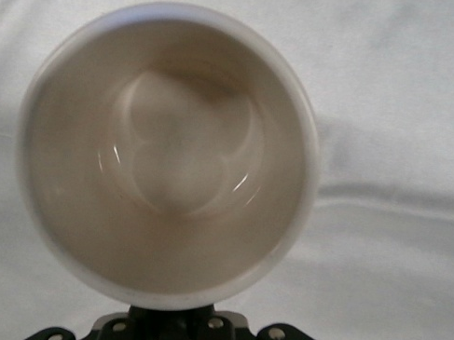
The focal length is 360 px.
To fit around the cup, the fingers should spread 0.099 m.
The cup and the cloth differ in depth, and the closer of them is the cup.
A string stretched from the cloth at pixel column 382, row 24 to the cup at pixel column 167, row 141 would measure 0.176 m.
